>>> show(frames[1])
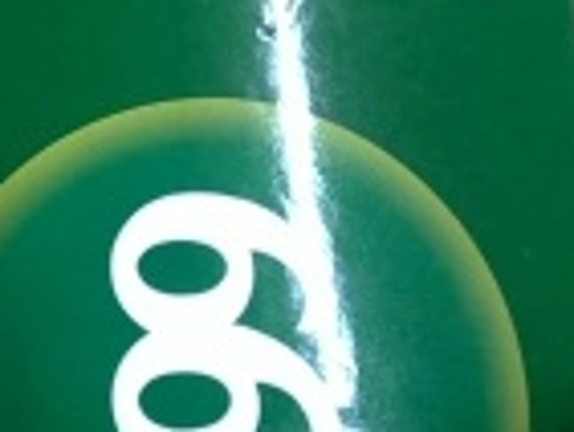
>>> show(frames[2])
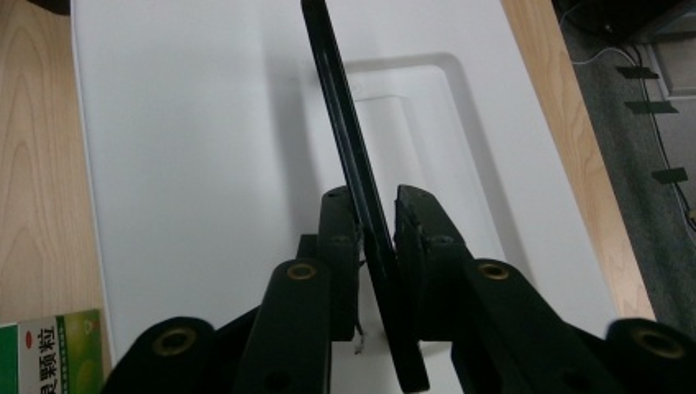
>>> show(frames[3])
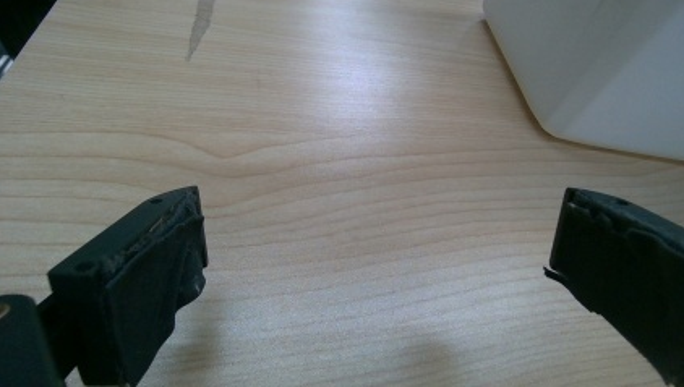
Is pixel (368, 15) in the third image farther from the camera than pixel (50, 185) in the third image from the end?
yep
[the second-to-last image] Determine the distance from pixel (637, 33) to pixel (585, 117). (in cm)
116.7 centimeters
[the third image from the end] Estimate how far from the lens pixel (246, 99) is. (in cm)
8.8 centimeters
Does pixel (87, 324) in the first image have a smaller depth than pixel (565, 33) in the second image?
yep
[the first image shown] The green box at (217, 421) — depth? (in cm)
8.0 centimeters
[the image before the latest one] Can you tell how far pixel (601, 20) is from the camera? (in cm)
122.8 centimeters
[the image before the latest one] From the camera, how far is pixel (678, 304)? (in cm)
109.5 centimeters
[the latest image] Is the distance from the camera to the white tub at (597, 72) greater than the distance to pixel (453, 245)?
yep
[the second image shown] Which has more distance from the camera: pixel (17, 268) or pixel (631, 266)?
pixel (631, 266)
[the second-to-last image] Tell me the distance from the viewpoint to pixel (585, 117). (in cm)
34.7 centimeters
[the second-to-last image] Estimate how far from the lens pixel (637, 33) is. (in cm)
115.3 centimeters
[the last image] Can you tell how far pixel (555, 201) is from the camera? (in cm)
16.4 centimeters
